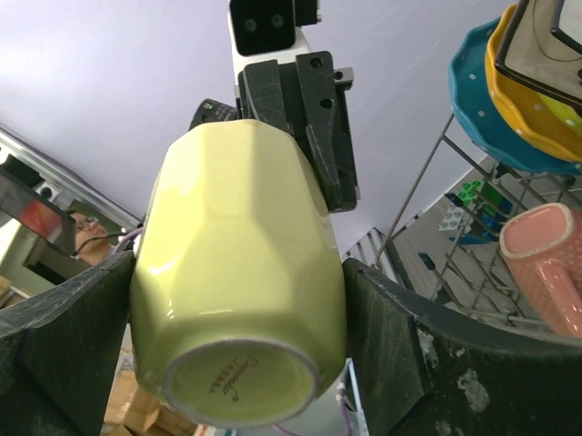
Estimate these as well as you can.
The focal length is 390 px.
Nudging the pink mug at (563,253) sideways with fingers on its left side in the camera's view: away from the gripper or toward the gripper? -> away from the gripper
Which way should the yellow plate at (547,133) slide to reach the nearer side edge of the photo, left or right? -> right
